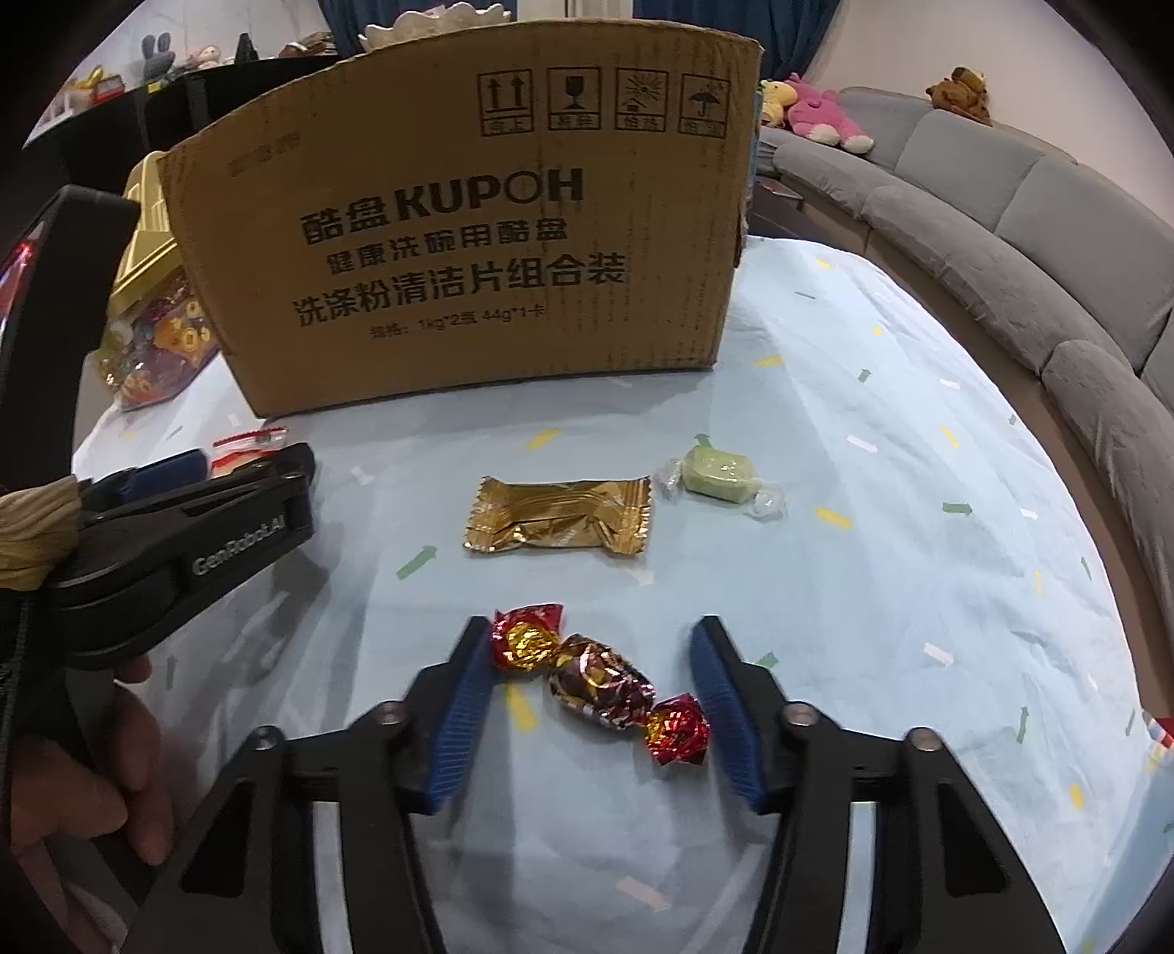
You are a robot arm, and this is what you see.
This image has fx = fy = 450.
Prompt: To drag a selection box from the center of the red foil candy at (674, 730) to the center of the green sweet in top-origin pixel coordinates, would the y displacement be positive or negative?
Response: Negative.

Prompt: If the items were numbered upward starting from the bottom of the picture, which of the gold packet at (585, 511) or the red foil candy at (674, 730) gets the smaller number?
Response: The red foil candy.

